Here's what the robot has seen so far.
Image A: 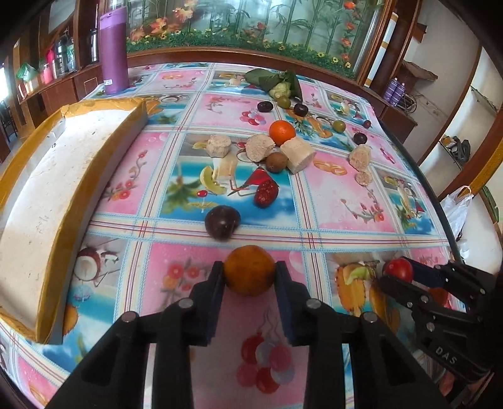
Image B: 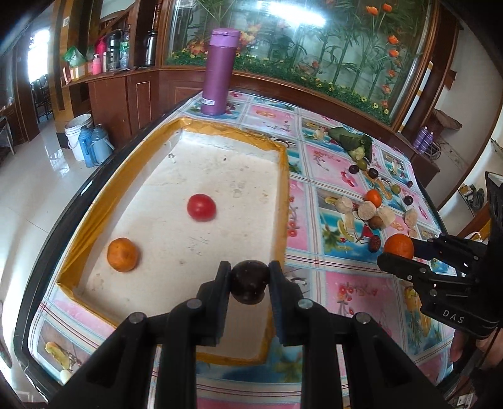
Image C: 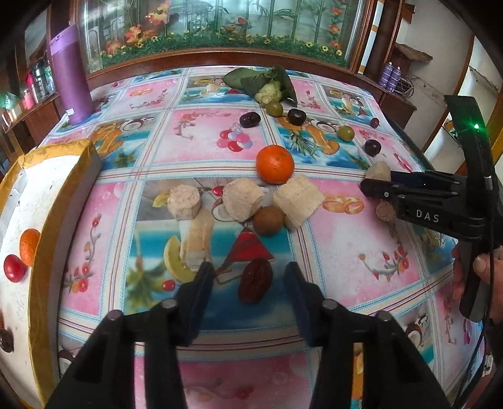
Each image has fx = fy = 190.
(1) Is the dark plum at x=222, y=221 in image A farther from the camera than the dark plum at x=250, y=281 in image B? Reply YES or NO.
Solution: YES
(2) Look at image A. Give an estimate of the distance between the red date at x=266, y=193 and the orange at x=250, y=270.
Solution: ~8.2 centimetres
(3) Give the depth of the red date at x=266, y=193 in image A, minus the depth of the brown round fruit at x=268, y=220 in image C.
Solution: 3.6 centimetres
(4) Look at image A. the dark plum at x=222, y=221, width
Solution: ~2.5 centimetres
